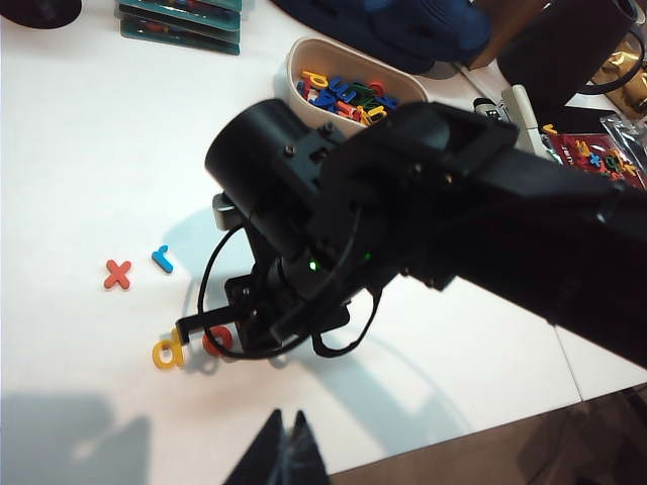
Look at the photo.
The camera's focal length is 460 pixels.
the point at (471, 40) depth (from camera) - 0.63 meters
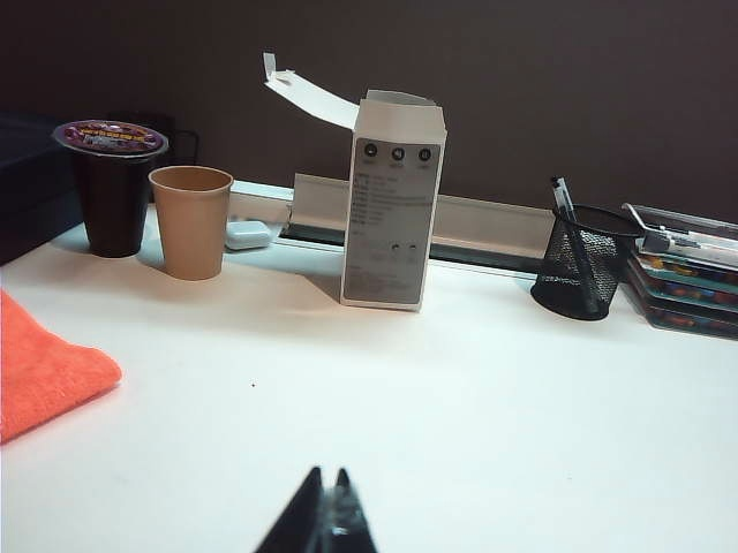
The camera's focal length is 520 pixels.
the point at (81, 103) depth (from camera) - 0.69 meters
